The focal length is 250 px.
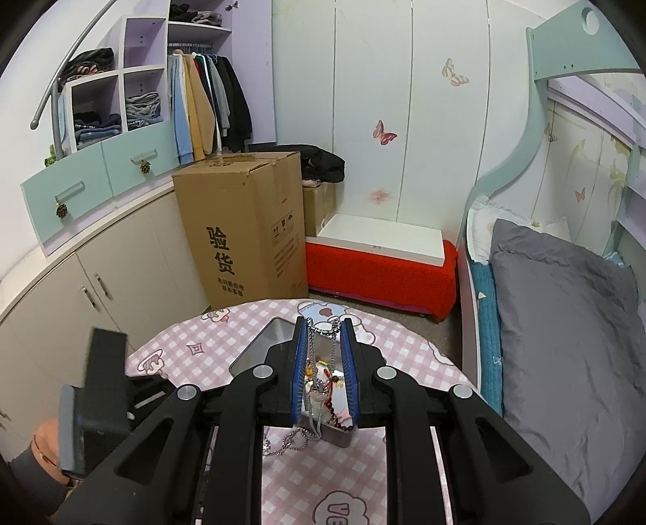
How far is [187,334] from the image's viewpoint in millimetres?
342

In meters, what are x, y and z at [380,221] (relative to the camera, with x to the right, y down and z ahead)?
(0.322, -0.232, 1.356)

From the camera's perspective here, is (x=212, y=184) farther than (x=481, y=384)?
Yes

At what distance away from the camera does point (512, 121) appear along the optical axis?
2.611 ft

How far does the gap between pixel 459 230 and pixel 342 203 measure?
68.7 cm

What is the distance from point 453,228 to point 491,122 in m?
0.629

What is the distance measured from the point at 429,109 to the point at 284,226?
890 mm

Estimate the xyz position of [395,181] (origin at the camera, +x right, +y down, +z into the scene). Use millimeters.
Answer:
(386, -433, 1234)

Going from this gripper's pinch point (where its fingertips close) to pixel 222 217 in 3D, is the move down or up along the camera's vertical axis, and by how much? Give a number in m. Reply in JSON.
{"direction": "up", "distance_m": 0.202}

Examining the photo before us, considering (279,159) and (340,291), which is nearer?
(279,159)

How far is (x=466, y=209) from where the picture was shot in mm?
1129

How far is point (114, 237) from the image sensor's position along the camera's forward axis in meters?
0.672

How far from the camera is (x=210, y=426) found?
6.2 centimetres

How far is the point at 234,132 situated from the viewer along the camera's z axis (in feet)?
3.705

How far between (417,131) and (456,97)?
278mm

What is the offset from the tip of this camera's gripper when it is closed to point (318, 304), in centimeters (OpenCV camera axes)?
(-0.7, 2.9, 27.1)

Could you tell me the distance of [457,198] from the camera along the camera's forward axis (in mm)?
1145

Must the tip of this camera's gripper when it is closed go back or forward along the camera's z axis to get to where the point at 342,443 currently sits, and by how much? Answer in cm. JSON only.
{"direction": "forward", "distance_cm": 7.3}

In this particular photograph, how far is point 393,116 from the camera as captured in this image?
104.3cm

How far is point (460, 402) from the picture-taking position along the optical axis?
59 mm

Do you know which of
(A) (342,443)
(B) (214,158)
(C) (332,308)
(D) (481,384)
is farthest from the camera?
(B) (214,158)

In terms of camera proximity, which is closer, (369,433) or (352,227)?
(369,433)

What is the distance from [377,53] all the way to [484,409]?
1.361 m

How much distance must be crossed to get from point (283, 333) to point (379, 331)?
14.0 cm

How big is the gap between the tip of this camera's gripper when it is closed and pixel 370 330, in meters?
0.235

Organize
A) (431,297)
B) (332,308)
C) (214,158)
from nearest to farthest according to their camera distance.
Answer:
(332,308) → (214,158) → (431,297)

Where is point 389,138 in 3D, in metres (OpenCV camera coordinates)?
(0.336, -0.628, 1.118)
